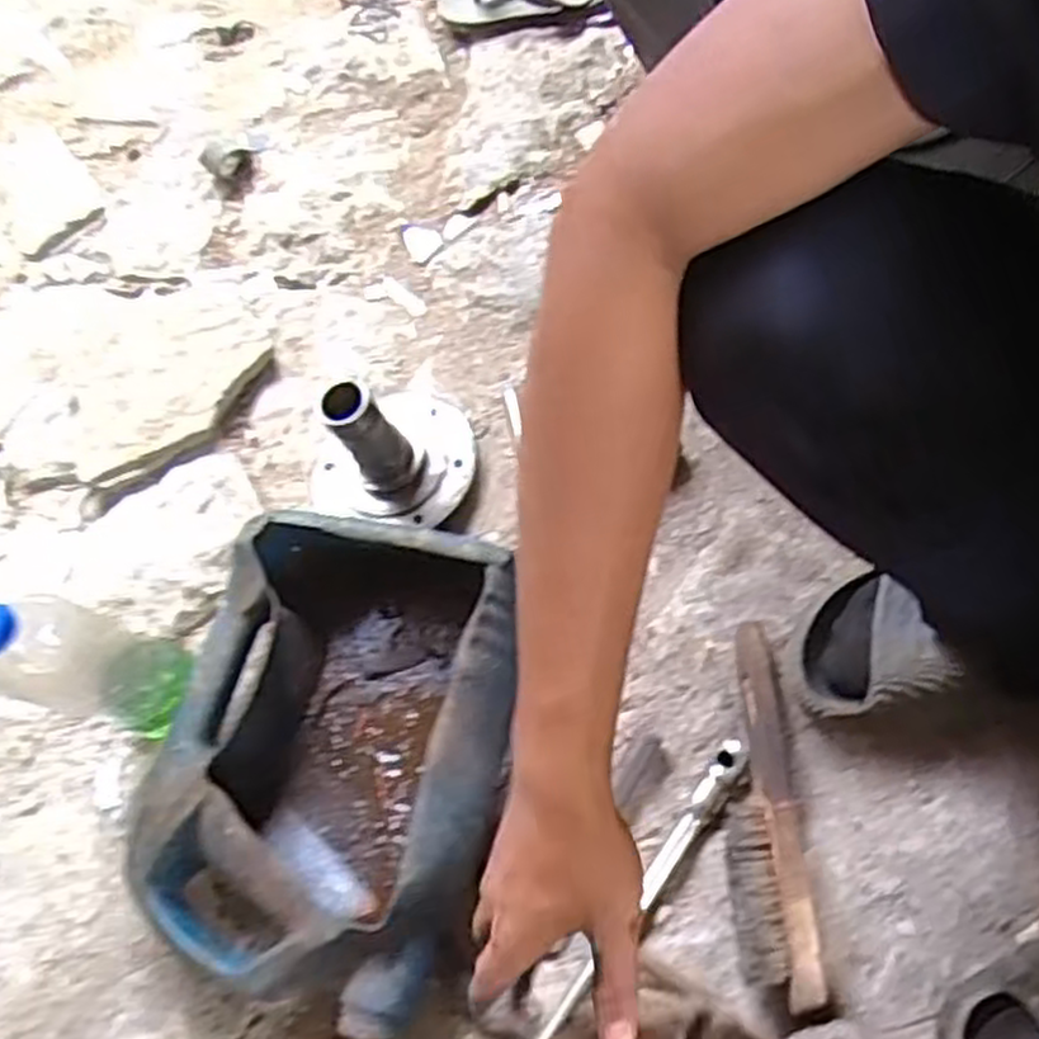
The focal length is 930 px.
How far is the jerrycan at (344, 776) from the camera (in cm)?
66.4
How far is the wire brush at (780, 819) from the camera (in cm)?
64.0
